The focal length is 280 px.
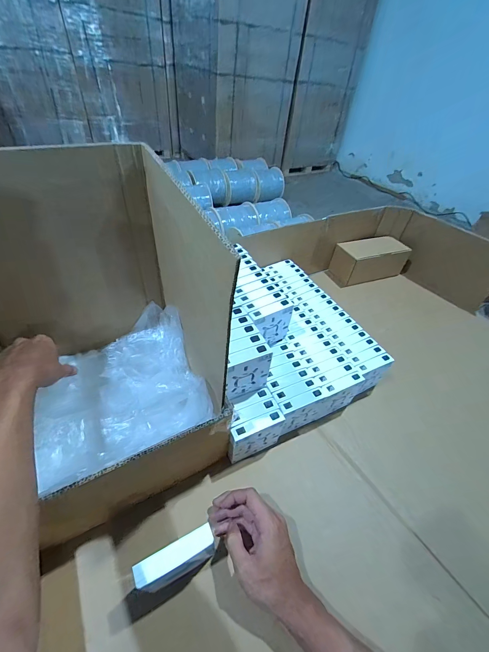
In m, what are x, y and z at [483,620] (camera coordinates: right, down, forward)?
(0.293, 0.361, 0.341)

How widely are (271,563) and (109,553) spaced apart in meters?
0.21

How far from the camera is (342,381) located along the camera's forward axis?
0.49 metres

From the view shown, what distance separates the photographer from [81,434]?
1.265 ft

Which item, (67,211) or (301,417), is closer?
(67,211)

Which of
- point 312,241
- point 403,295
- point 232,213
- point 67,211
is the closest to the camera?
point 67,211

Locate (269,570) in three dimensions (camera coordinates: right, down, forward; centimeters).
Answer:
(2.8, 27.4, 31.2)

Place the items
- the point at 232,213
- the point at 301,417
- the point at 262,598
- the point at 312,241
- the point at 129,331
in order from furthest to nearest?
the point at 232,213 → the point at 312,241 → the point at 129,331 → the point at 301,417 → the point at 262,598

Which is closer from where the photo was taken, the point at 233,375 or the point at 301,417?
the point at 233,375

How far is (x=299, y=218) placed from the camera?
2074 mm

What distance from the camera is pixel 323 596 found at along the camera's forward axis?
1.151 feet

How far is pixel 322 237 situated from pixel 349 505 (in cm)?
62.2

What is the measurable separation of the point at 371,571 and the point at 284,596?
14.6 cm

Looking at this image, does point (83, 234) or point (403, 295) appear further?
point (403, 295)

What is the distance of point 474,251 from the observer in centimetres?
75.6

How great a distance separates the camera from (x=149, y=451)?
0.32 m

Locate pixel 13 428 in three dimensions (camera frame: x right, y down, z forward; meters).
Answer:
(-0.220, 0.098, 0.266)

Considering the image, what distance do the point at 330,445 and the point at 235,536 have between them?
0.752 feet

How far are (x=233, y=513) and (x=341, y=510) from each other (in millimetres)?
168

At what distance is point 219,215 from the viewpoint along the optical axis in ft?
6.57

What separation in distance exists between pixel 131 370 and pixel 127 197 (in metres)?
0.26

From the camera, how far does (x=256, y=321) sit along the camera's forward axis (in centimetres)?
45.7

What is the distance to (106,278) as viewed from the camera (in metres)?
0.48
